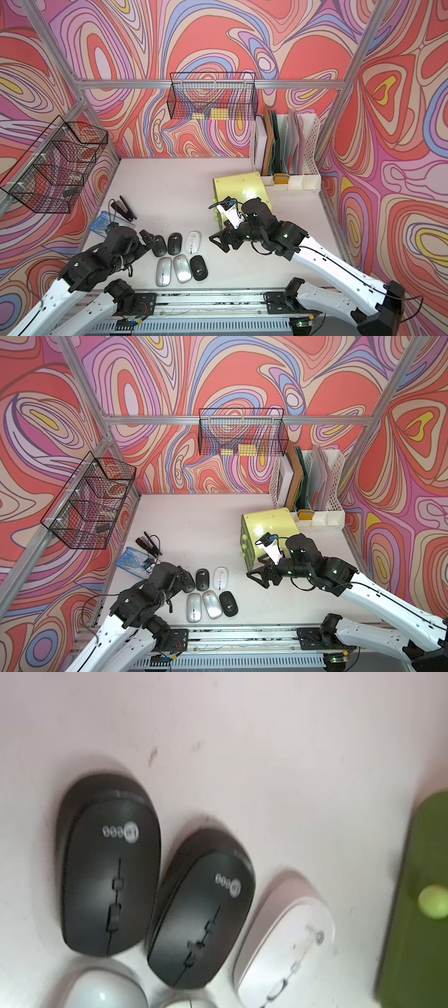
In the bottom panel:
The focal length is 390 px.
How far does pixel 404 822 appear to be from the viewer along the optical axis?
0.404 meters

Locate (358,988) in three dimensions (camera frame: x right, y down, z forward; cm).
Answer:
(11.1, 11.9, 36.7)

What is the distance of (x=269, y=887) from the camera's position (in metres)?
0.307

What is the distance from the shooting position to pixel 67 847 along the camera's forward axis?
0.634 ft

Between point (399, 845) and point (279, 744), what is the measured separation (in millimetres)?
165

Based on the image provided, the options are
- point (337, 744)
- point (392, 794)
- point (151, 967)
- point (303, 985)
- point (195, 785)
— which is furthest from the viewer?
point (392, 794)

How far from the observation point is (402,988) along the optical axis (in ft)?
1.181

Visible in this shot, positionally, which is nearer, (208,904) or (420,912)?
(208,904)

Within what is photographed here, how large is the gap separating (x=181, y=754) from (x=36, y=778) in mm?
97

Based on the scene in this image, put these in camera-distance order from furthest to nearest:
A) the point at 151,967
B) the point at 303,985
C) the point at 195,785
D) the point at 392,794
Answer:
the point at 392,794
the point at 303,985
the point at 195,785
the point at 151,967

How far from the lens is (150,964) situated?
0.770ft

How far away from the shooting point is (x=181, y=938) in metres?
0.237

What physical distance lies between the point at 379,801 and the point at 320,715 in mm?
98

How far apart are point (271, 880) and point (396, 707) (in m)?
0.209

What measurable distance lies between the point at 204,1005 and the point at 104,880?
4.41 inches

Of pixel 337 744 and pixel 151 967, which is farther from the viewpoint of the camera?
pixel 337 744

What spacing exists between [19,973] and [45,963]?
1.4 centimetres

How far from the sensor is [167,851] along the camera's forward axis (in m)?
0.256

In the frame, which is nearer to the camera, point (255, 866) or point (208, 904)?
point (208, 904)

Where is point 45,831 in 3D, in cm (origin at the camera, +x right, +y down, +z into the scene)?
(-10.2, -0.5, 20.8)

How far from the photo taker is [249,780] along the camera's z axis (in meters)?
0.294

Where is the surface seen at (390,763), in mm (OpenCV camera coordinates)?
(147, -66, 392)

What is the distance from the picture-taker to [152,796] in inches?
9.78
